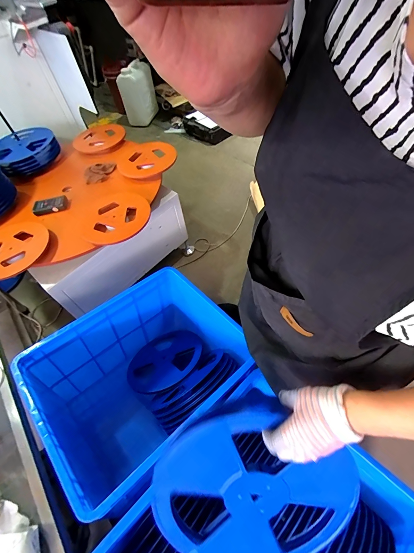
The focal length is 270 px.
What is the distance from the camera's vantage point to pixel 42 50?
1301 mm

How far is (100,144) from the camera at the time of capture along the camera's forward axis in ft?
4.633

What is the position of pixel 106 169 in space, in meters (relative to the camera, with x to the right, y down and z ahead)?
(-0.478, -0.509, 1.293)

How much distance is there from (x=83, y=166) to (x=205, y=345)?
1.033 meters

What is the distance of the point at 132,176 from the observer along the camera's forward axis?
1210 mm

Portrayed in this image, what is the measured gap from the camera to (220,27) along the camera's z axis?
0.136m

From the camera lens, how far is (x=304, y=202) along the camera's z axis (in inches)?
8.95

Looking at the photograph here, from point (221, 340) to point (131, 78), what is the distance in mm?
2314

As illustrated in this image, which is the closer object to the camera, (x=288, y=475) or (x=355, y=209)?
(x=355, y=209)

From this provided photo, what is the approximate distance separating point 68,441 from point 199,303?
0.660 meters

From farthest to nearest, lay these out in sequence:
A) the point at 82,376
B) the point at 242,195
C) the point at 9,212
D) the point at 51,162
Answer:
the point at 242,195 → the point at 51,162 → the point at 9,212 → the point at 82,376

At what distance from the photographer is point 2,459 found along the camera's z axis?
0.684m

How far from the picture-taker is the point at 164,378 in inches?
39.79

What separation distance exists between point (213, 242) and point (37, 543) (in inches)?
53.02

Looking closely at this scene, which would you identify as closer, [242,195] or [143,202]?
[143,202]

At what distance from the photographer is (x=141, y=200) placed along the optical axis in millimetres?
1092

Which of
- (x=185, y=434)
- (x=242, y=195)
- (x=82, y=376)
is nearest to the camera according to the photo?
(x=185, y=434)

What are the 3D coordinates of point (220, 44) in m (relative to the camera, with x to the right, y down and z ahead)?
(0.007, -0.120, 0.140)

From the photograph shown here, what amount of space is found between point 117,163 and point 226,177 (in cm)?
95.2

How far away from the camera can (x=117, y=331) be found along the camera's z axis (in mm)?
1051

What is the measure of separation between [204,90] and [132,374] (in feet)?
3.681

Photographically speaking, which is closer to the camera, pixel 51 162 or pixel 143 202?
pixel 143 202

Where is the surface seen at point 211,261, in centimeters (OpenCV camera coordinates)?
(2.5, -8.8, 153.7)
